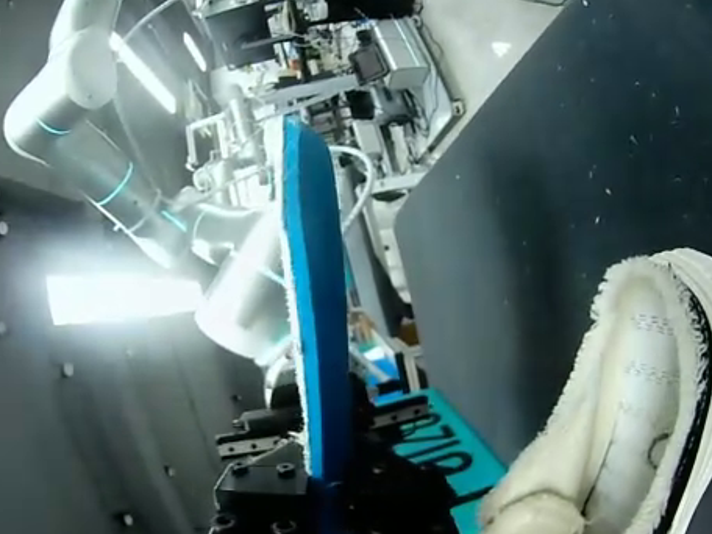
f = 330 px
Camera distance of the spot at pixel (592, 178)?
0.5 ft
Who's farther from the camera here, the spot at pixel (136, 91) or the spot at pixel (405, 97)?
the spot at pixel (136, 91)
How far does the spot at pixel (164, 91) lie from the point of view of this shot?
10.8 ft
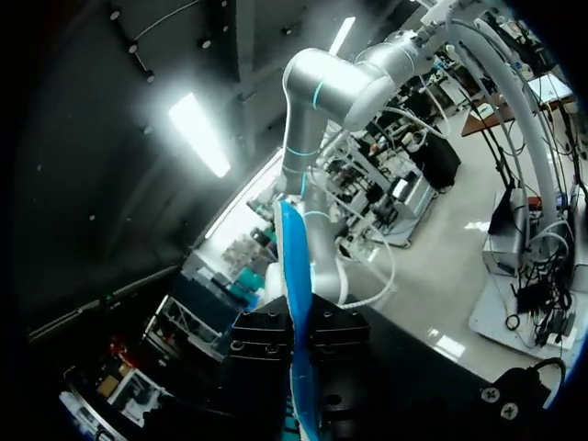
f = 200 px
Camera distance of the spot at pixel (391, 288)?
4.7 ft
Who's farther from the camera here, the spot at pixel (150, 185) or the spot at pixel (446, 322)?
the spot at pixel (150, 185)
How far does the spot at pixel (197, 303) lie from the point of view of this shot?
5.4 ft
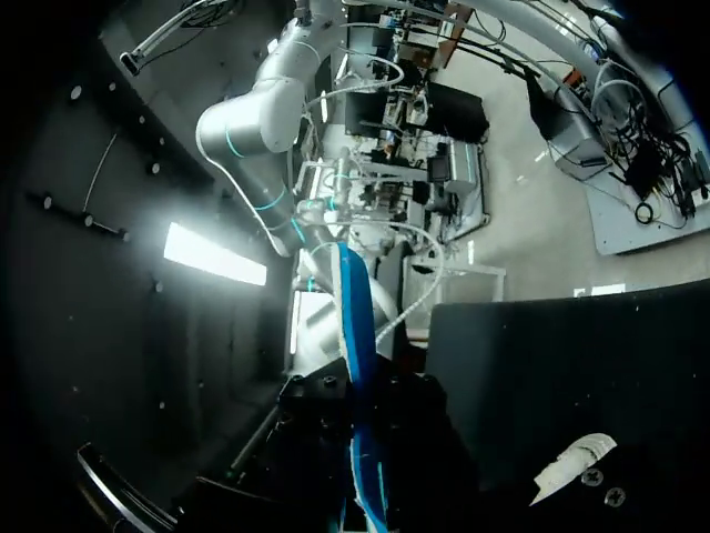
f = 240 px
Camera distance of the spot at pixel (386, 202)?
12.5 ft
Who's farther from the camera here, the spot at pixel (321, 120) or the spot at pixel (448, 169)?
the spot at pixel (321, 120)
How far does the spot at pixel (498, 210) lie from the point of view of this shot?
4.7 ft
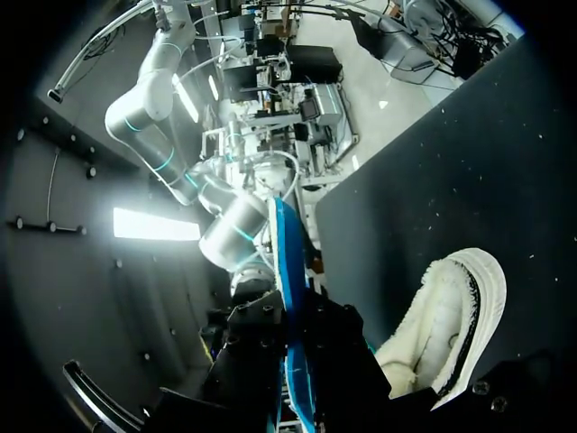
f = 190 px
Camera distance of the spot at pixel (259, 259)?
1.3 ft
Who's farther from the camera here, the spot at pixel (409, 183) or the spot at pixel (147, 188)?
the spot at pixel (147, 188)
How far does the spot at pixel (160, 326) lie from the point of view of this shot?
7.2 ft
